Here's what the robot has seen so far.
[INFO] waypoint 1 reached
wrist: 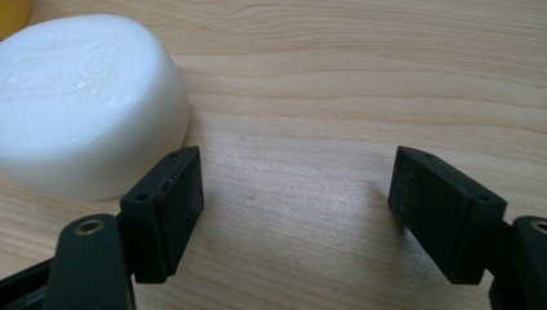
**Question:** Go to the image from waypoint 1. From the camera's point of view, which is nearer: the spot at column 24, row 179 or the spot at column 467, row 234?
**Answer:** The spot at column 467, row 234

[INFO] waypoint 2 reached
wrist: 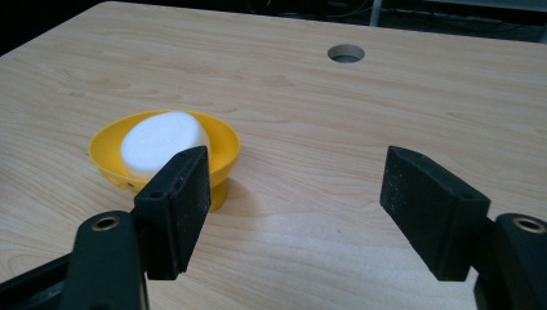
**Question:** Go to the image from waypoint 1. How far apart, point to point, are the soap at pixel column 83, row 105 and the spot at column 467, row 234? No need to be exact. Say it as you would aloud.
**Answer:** Eleven centimetres

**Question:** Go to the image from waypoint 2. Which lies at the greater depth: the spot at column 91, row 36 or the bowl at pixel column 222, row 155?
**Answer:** The spot at column 91, row 36

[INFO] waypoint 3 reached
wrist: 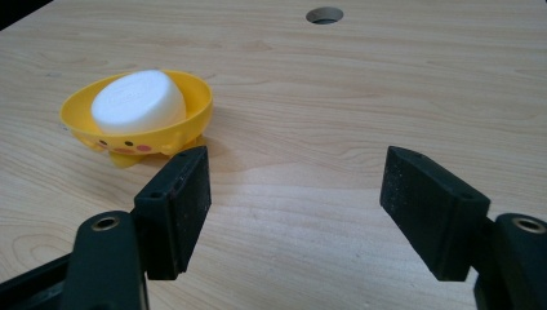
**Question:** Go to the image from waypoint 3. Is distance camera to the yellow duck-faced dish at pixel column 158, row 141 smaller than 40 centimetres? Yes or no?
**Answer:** Yes

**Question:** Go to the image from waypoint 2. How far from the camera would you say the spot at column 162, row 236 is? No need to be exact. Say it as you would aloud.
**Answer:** Seven centimetres

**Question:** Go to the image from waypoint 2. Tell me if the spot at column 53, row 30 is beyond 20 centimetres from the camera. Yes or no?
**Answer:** Yes

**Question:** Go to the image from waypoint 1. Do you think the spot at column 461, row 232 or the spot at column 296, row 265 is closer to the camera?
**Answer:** The spot at column 461, row 232

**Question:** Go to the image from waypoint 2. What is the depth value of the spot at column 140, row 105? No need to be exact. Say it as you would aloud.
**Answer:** Thirty-five centimetres

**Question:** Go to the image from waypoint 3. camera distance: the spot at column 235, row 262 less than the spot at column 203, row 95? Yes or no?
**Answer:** Yes

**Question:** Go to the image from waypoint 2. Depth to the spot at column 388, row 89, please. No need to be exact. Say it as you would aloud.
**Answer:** Thirty-three centimetres

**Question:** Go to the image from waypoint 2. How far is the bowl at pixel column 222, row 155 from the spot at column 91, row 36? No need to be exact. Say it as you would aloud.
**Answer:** Forty-four centimetres

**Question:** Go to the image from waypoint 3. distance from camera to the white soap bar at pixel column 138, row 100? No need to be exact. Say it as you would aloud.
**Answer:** Twenty centimetres

